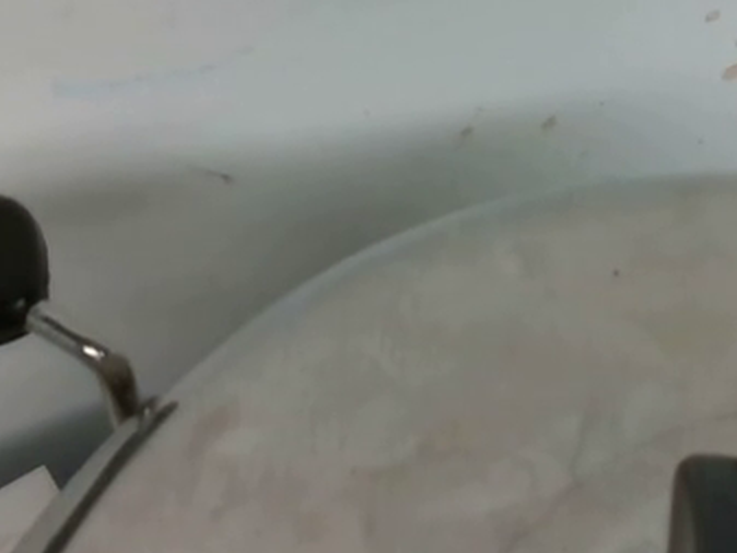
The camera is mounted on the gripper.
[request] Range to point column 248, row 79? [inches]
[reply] 10.5 in.
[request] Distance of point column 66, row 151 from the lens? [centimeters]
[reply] 27.8 cm.
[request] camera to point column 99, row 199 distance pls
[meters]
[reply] 0.294 m.
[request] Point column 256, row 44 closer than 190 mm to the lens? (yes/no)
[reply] No.
